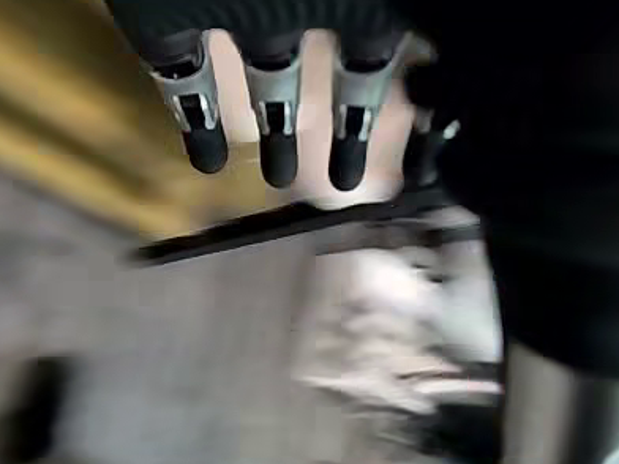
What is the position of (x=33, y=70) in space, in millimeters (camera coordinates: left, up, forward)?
(224, 132, 435)

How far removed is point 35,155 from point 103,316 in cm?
23.7

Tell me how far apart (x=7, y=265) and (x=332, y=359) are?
0.562 m

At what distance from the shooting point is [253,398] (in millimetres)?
850

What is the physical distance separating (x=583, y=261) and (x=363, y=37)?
85mm

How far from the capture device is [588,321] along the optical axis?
126mm

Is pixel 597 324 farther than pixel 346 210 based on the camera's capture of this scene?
No

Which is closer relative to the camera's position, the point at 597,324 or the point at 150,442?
the point at 597,324

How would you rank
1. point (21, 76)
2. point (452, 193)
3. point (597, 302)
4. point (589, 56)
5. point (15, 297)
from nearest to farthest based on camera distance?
point (589, 56) → point (597, 302) → point (452, 193) → point (21, 76) → point (15, 297)

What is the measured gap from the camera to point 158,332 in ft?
2.508

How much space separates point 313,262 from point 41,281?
468 millimetres

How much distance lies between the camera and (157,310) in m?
0.769

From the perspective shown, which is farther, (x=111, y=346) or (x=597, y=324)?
(x=111, y=346)

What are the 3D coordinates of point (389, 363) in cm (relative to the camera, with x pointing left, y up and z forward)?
(-14.8, -24.3, 87.7)

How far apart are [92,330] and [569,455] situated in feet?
2.214

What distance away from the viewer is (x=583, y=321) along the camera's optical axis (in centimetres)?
12.6

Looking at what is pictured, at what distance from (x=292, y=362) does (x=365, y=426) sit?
0.743ft

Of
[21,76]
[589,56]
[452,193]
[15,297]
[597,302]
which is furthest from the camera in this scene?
[15,297]

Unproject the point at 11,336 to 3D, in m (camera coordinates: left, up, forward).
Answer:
(0.370, -0.133, 0.647)

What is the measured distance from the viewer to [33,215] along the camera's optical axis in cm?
68.9

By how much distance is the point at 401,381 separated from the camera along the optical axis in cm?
89.1

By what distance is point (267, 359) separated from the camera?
878mm

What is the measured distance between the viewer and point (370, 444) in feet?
3.226
